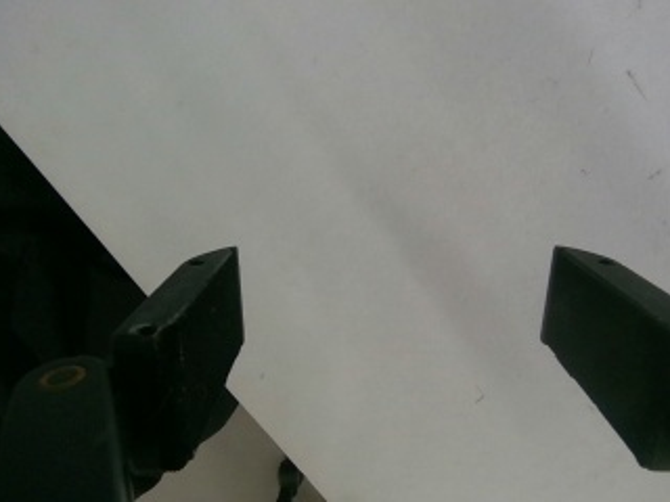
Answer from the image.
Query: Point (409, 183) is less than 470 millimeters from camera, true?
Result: yes
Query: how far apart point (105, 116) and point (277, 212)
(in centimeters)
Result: ~9.4 centimeters
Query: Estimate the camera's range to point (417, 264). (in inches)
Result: Close to 8.3 inches.
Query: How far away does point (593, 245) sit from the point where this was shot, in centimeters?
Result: The depth is 19.9 centimeters.
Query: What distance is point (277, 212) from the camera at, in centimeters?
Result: Around 21.6 centimeters.
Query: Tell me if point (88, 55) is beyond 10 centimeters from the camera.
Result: yes
